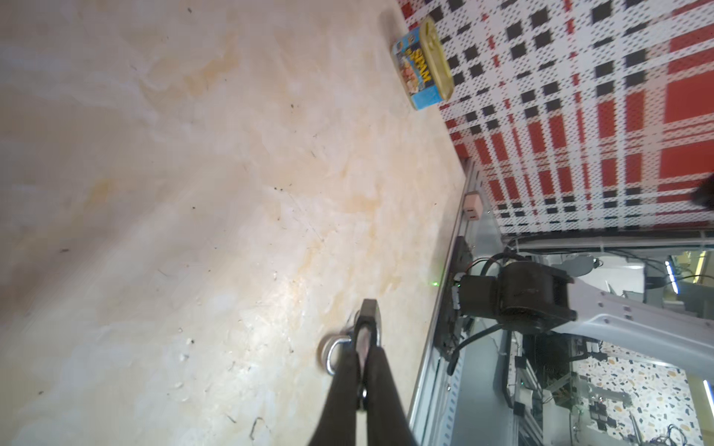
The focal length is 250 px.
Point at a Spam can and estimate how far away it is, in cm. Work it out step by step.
Pixel: (417, 51)
Edge pixels: (399, 70), (445, 55)
Size in pixels = sqrt((445 - 399)^2 + (70 - 55)^2) = 48 px
True size ≈ 6.6 cm
Distance from the camera = focal length * true size / size in pixels = 250 * 6.6 / 48 = 34.4 cm
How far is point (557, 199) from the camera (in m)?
0.58
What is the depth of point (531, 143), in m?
0.52
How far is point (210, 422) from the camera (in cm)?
15.4
